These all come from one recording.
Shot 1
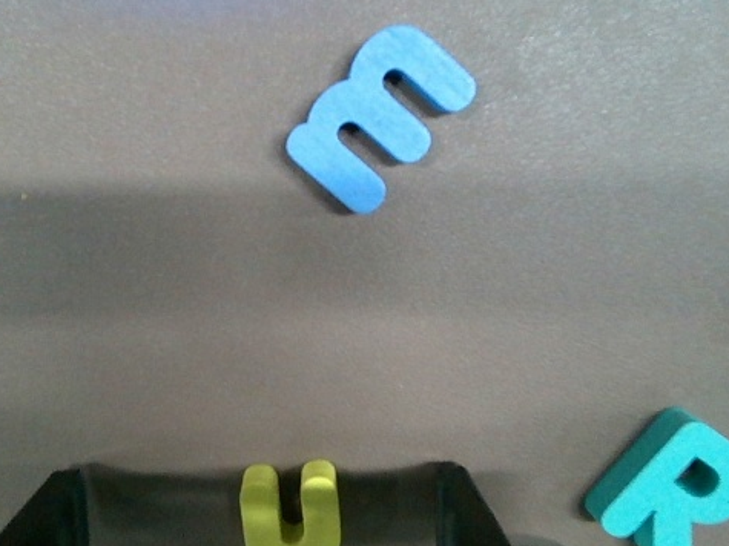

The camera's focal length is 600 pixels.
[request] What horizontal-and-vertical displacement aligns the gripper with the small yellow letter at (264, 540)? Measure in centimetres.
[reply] 0.2 centimetres to the right, 0.4 centimetres down
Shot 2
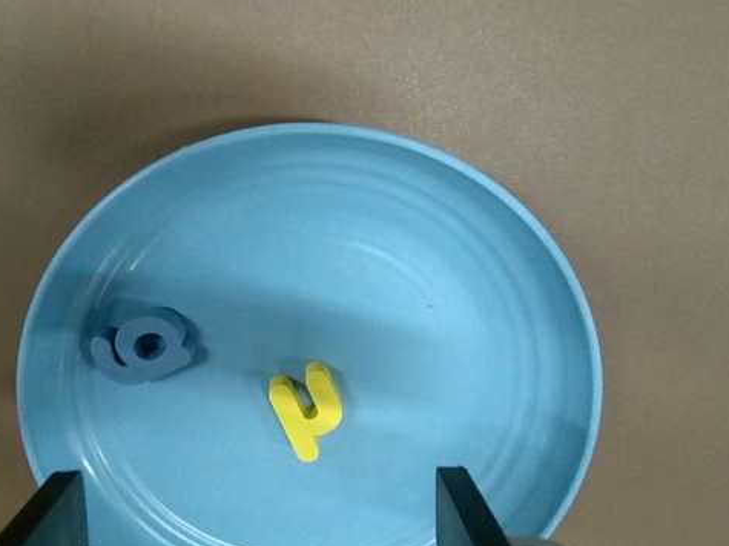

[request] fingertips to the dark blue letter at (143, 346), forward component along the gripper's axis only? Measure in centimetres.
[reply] 5.1 centimetres
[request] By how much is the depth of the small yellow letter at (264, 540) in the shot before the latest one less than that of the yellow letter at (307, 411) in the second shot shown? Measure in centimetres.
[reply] 7.8 centimetres
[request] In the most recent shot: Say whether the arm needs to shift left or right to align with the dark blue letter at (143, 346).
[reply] left
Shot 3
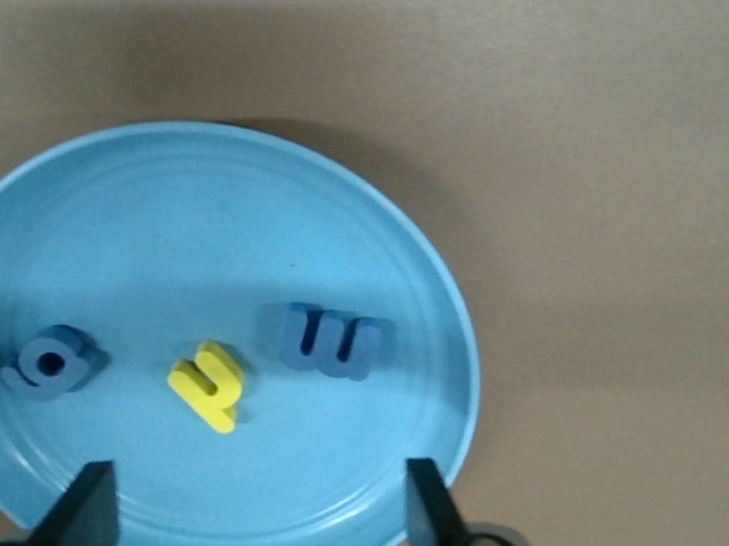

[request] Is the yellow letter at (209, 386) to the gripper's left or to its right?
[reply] left
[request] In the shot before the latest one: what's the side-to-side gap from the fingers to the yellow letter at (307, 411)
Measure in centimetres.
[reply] 1.4 centimetres to the right
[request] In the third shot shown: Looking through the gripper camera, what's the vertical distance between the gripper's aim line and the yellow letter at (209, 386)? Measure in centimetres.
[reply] 0.4 centimetres up
